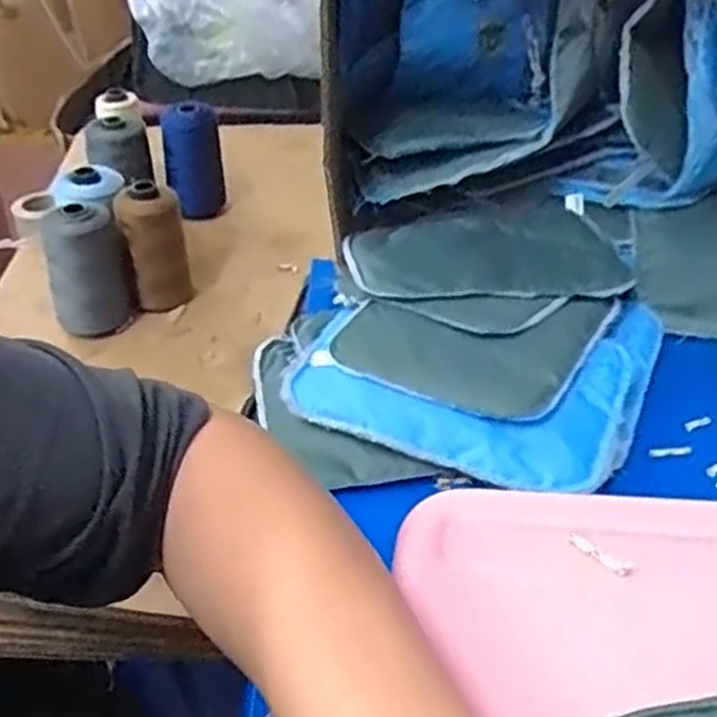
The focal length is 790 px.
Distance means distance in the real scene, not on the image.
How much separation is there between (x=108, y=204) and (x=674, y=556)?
54.4 centimetres

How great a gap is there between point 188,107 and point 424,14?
9.84 inches

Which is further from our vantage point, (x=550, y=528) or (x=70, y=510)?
(x=550, y=528)

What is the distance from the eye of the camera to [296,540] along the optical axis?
28.6cm

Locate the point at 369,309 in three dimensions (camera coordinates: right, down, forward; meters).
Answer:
(0.008, -0.039, 0.650)

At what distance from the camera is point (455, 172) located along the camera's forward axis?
0.750 m

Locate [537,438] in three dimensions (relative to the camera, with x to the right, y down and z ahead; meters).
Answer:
(0.121, 0.055, 0.552)

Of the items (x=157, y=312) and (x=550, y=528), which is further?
(x=157, y=312)

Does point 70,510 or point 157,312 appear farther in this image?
point 157,312

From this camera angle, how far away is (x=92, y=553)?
311 millimetres

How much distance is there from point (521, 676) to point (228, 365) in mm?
460

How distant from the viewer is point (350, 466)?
55.8 cm

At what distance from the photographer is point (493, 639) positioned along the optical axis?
31.9 centimetres

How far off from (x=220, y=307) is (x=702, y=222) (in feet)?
1.477

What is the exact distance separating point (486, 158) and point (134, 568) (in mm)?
534

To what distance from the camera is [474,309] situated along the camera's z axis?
63.2cm

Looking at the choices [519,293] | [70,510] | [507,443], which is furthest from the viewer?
[519,293]

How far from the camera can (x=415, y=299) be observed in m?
0.640

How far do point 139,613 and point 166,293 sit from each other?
329mm

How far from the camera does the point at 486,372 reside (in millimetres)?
594

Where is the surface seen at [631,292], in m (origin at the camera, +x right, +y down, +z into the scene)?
(0.221, -0.052, 0.681)

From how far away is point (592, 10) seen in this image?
758 millimetres

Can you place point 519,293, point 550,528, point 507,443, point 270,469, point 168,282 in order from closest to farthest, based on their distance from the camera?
point 270,469 < point 550,528 < point 507,443 < point 519,293 < point 168,282
